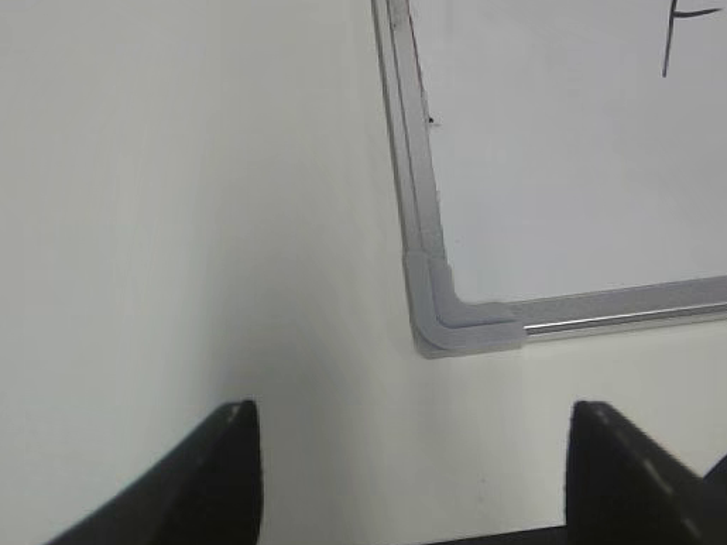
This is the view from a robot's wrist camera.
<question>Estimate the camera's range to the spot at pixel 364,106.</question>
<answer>Roughly 0.357 m.</answer>
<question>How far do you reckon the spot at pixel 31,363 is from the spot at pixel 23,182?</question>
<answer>Roughly 0.095 m.</answer>
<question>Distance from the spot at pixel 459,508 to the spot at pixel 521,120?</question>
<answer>Roughly 0.185 m.</answer>
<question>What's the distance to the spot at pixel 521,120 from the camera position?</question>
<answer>Roughly 0.341 m.</answer>
